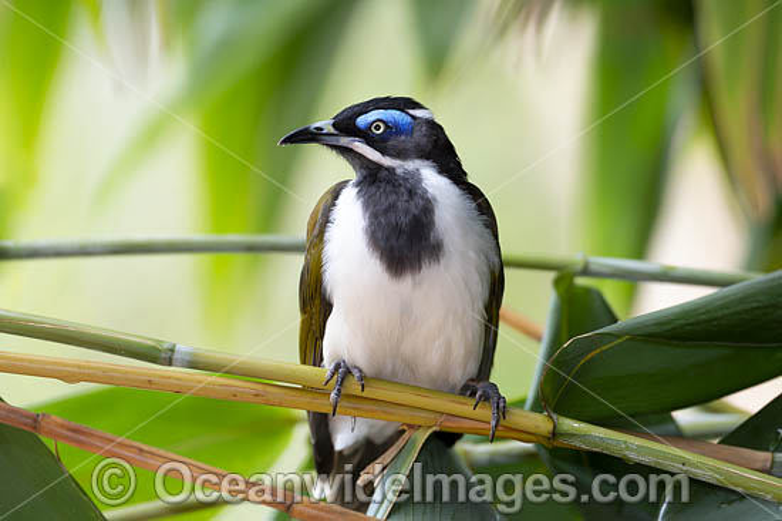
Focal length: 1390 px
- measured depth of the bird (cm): 62.9
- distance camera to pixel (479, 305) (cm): 66.0
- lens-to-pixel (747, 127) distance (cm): 77.5
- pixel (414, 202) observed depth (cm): 62.6
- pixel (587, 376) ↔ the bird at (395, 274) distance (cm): 9.9
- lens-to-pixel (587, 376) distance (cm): 59.6
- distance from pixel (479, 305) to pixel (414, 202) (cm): 6.6
